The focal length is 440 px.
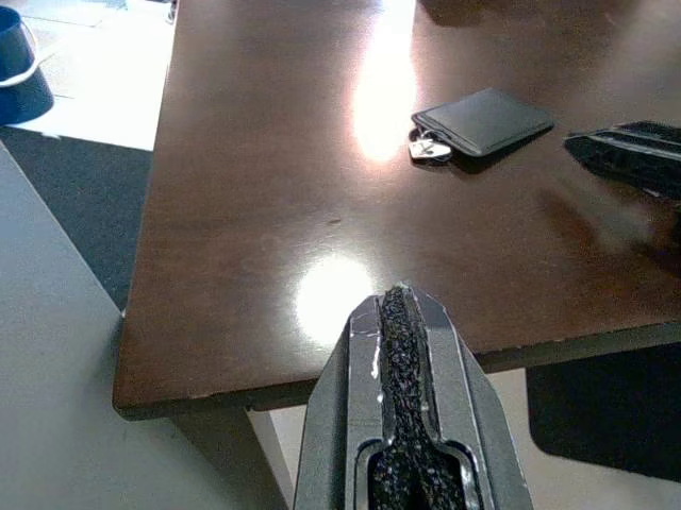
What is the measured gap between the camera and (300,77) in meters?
0.391

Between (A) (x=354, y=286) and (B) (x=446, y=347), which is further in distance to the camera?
(A) (x=354, y=286)

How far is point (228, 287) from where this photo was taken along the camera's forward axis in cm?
24.0

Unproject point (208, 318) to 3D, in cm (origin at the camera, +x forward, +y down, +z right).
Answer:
(22.7, 3.4, -7.2)

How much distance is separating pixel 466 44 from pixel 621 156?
24.3 centimetres

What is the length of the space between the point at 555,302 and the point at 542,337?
26 millimetres

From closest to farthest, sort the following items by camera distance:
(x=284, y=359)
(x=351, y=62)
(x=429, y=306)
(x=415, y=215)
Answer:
(x=429, y=306) < (x=284, y=359) < (x=415, y=215) < (x=351, y=62)

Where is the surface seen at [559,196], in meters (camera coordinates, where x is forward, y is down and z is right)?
(0.293, -0.039, 0.146)

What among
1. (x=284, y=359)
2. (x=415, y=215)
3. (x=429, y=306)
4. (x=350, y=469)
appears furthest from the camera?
(x=415, y=215)

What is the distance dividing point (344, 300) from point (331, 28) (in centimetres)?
34.7

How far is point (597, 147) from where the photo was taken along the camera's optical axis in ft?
0.914

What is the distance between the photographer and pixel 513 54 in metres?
0.434

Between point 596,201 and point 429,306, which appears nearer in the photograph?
point 429,306

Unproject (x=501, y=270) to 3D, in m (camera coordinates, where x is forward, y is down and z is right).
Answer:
(0.253, 0.010, 0.092)

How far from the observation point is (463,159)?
1.041 feet

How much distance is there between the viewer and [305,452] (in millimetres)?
66

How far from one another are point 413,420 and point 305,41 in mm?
443

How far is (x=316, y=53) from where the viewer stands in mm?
421

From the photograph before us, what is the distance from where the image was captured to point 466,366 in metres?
0.076

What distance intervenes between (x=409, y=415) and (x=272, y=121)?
31.4 cm

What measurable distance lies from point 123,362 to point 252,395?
65 mm

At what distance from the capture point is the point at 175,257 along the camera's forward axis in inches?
9.91

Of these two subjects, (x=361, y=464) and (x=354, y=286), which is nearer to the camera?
(x=361, y=464)
